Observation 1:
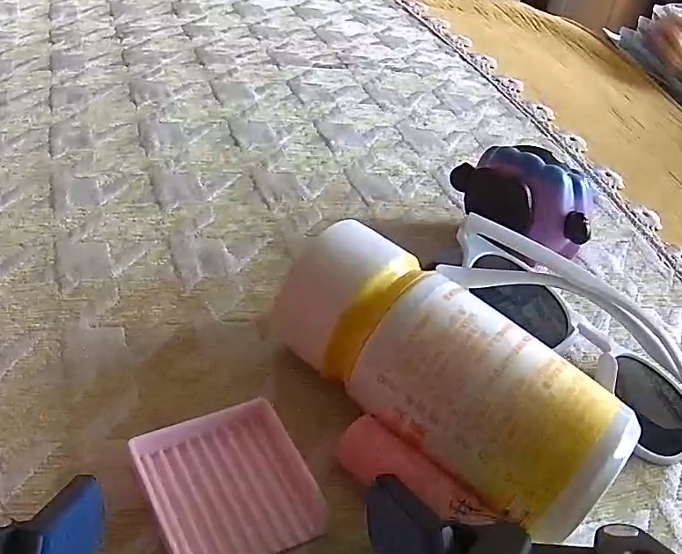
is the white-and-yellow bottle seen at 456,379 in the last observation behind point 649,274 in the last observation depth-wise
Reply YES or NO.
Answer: NO
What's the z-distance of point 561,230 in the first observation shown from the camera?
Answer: 23.7 cm
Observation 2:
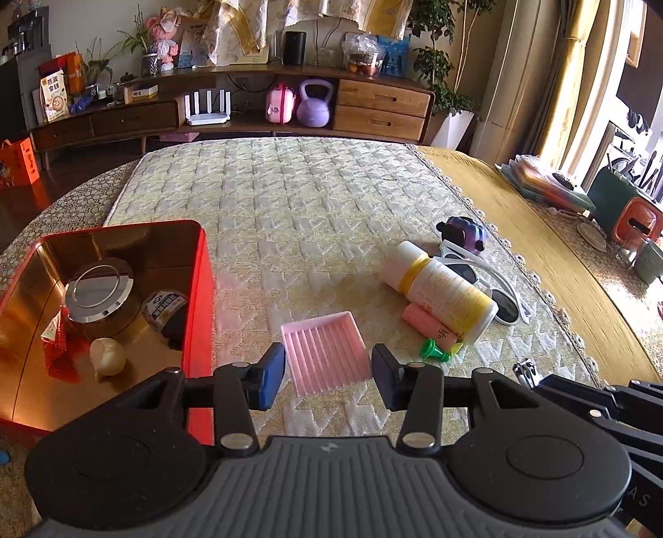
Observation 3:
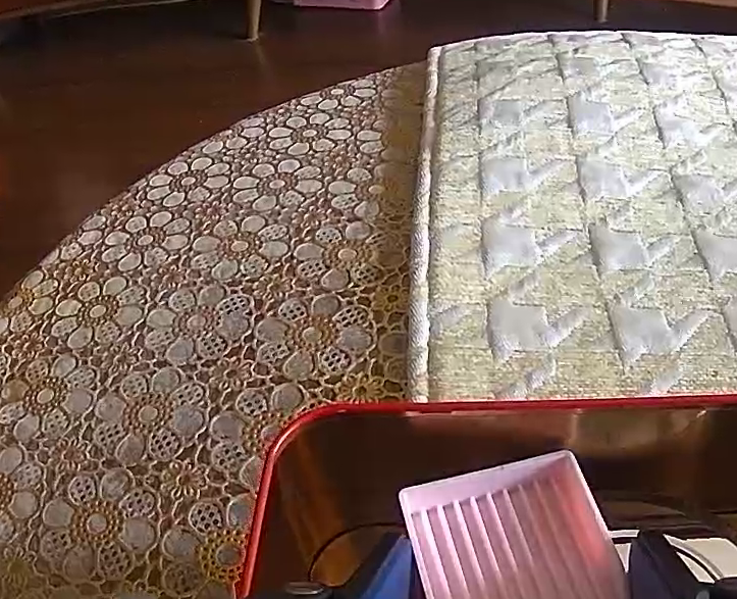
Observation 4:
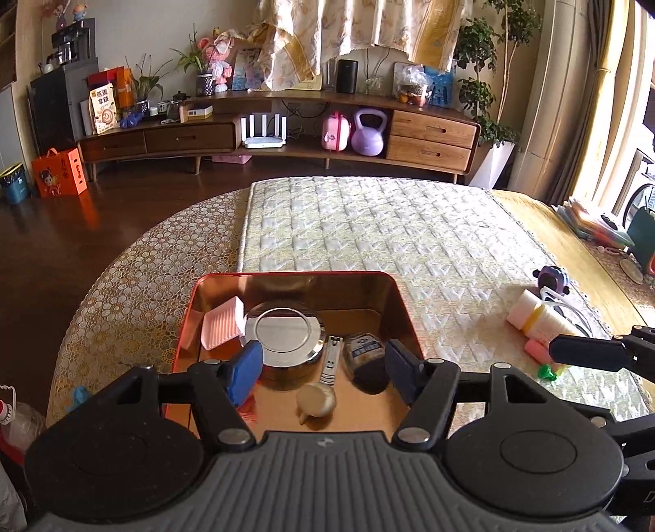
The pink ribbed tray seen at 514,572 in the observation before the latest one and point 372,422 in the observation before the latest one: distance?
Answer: 4.5 cm
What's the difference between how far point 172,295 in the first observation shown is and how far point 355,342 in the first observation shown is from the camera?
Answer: 4.5 cm
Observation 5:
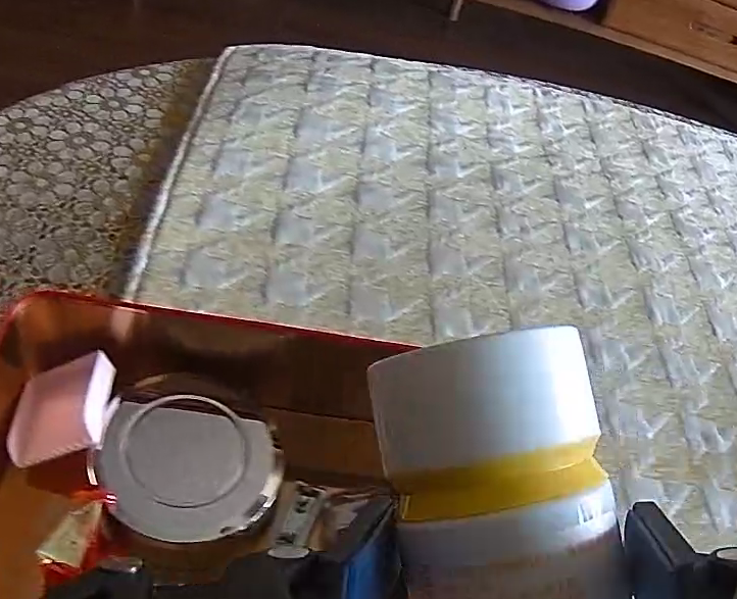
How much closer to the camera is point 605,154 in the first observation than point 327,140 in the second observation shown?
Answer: 17.6 cm
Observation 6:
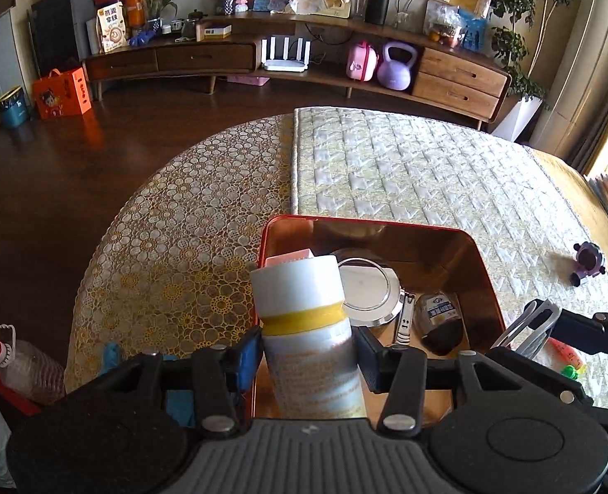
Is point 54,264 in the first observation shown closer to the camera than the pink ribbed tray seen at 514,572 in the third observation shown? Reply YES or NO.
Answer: NO
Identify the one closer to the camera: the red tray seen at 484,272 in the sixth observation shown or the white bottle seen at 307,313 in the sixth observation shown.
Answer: The white bottle
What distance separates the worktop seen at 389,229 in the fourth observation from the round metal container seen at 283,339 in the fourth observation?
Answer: 26.6 cm
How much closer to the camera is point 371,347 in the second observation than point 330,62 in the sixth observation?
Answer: 134.0 cm
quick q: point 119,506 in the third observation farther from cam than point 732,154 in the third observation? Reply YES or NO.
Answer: NO
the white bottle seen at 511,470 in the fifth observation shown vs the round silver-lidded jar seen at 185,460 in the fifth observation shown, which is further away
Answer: The round silver-lidded jar
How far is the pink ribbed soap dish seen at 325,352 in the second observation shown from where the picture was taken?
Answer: 15.6 cm
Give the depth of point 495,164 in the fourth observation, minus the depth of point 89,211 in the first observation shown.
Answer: 130.9 cm
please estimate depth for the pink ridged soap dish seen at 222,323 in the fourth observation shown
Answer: 26.5 cm
